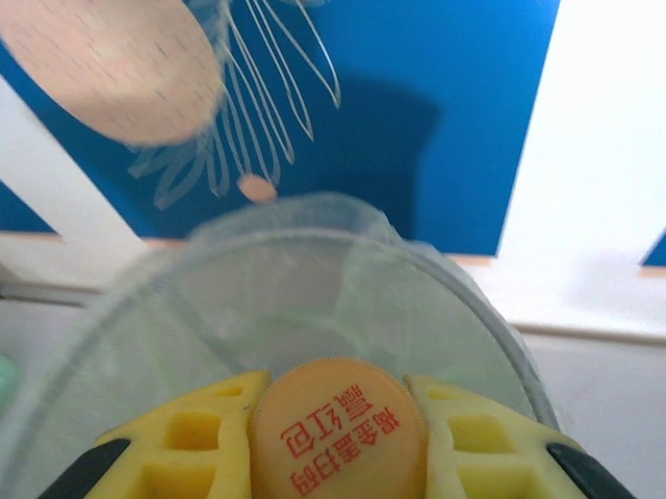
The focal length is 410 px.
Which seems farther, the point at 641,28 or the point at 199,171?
the point at 199,171

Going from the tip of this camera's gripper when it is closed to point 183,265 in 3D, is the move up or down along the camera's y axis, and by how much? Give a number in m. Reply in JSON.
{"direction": "up", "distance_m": 0.024}

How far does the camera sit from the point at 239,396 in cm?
7.9

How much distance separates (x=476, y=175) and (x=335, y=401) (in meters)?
0.297

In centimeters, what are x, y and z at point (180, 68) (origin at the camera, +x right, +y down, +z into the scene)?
(-11.0, -13.3, 29.7)

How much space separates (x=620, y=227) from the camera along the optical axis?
0.338 meters

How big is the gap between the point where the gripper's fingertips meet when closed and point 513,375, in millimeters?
130

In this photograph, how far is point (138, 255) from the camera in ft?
1.760

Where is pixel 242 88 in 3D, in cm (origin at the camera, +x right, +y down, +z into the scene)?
(-6.5, -11.9, 30.2)

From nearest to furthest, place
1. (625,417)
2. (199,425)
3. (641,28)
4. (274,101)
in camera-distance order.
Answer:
(199,425) < (641,28) < (274,101) < (625,417)

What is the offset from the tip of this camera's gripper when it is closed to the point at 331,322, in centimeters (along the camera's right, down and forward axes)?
(-0.1, 2.2, 21.6)

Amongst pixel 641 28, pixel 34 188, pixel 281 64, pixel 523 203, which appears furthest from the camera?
pixel 34 188

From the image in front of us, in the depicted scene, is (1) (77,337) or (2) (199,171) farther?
(2) (199,171)

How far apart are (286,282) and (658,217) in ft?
0.977

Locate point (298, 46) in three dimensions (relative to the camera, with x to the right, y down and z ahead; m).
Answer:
(-0.022, -0.133, 0.266)

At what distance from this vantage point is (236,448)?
0.202 ft

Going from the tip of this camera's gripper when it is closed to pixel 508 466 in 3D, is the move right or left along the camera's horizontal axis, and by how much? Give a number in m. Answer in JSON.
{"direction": "right", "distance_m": 0.024}

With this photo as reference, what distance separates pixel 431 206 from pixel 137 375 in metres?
0.265

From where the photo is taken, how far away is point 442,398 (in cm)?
7.8

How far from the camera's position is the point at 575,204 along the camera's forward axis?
0.328 m

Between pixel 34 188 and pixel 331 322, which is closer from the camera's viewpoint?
pixel 331 322

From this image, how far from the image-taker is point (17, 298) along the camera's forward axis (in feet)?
2.168

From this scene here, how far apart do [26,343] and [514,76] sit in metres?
0.701

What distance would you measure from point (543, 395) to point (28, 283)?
0.790m

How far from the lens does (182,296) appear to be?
0.265m

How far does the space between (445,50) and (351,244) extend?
134mm

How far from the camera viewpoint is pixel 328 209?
0.259 metres
